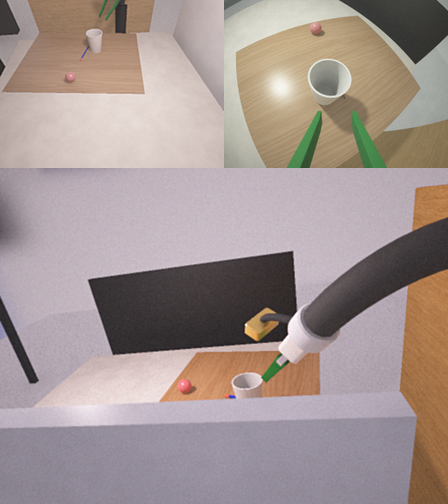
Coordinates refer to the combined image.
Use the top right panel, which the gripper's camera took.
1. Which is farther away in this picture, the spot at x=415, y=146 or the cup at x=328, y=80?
The spot at x=415, y=146.
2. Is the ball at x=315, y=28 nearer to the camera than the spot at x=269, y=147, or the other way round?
The spot at x=269, y=147.
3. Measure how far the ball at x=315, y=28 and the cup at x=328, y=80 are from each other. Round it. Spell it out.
Nineteen centimetres.
